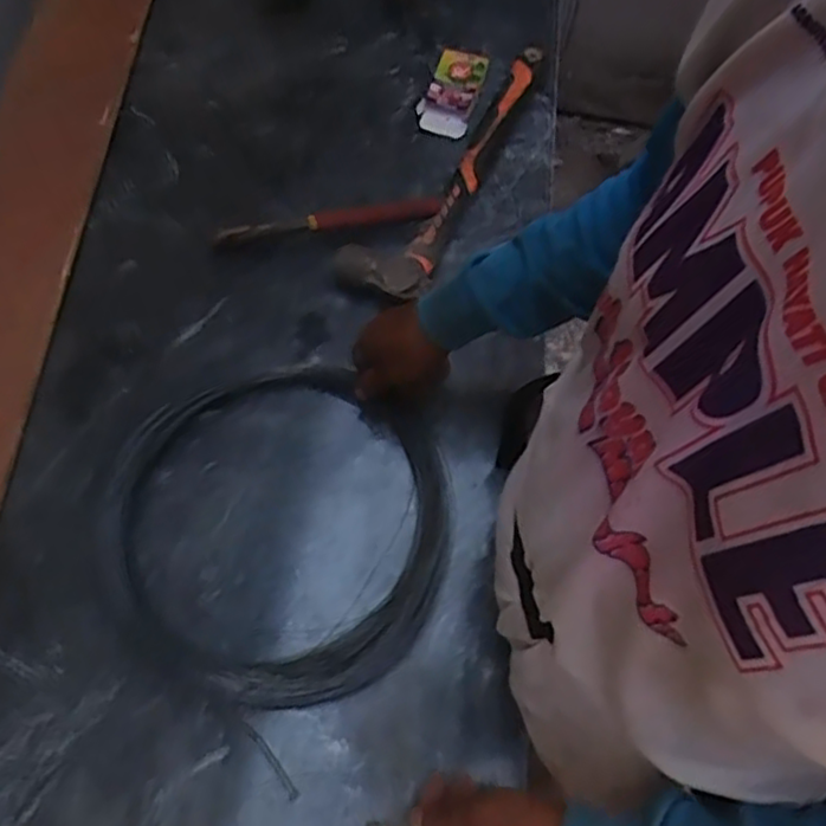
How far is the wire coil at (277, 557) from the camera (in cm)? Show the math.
Edge pixels: (107, 535), (449, 535)
Real size ≈ 28.9 cm
Apparent size = 449 − 107 = 342 px
Focal length ≈ 790 px
Distance = focal length × real size / apparent size = 790 × 28.9 / 342 = 66.8 cm
